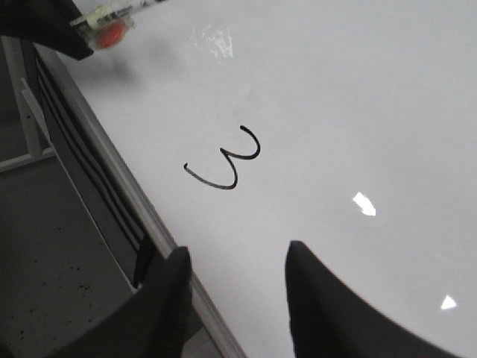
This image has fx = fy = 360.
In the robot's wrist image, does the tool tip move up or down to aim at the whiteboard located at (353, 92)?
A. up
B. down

A

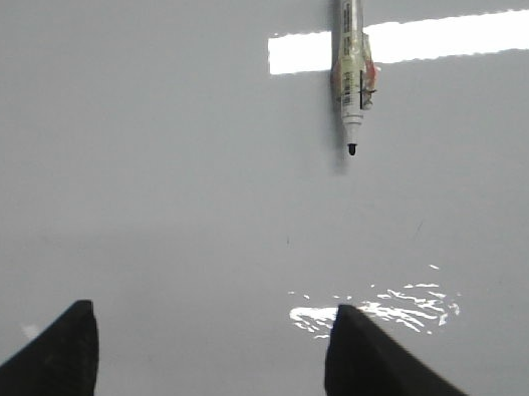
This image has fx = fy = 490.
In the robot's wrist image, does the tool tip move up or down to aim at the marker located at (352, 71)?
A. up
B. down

A

